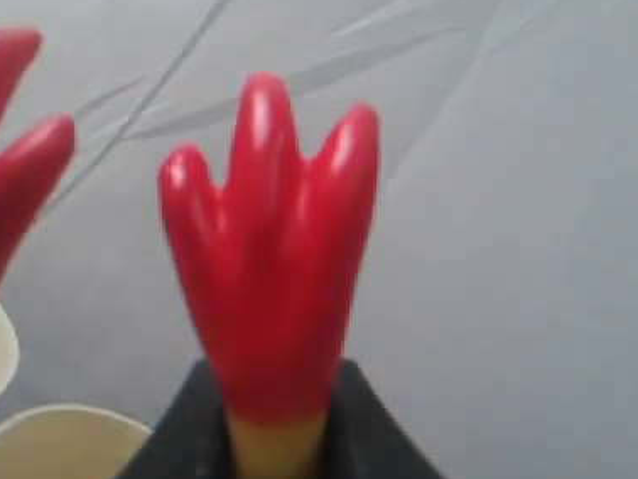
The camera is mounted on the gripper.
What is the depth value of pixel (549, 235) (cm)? approx. 43.6 cm
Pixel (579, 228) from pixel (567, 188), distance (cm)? approx. 2.2 cm
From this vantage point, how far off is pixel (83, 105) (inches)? approx. 19.0 in
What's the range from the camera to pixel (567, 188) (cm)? approx. 42.9 cm
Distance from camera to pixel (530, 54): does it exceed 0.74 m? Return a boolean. false
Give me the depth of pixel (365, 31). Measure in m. approx. 0.434 m
